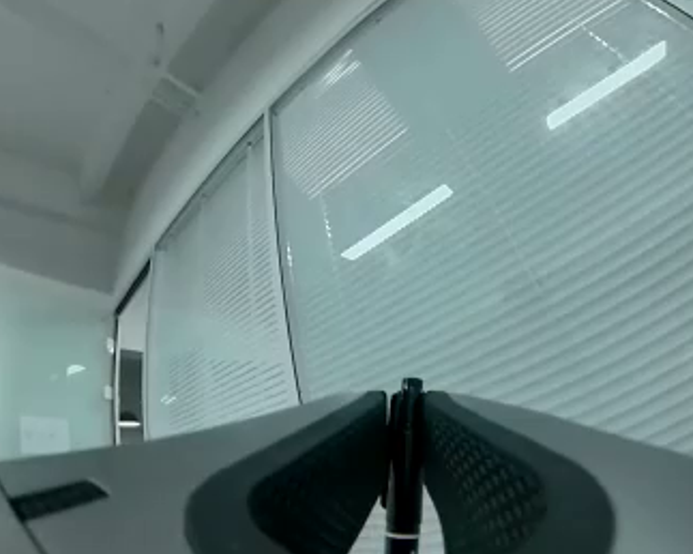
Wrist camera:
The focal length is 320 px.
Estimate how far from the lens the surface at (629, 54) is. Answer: Roughly 348 millimeters.
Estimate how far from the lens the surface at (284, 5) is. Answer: Roughly 1535 millimeters.
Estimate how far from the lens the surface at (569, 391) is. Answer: Roughly 369 millimeters.
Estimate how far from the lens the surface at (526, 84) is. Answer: Roughly 488 millimeters.
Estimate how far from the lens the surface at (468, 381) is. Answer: Roughly 477 millimeters.
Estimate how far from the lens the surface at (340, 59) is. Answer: Roughly 961 millimeters.
